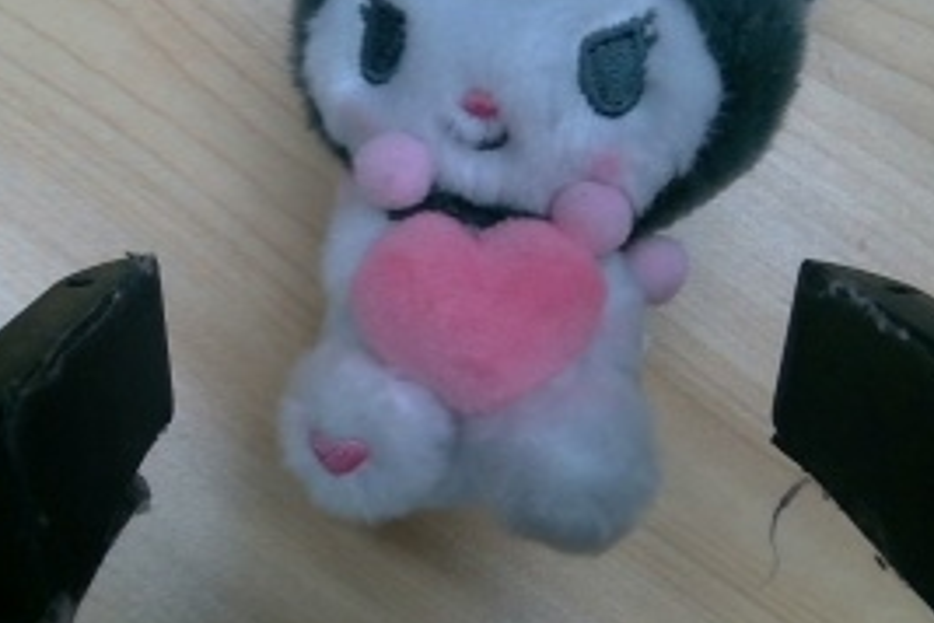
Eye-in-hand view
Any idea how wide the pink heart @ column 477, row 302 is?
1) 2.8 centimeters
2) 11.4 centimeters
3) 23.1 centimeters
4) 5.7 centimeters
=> 1)
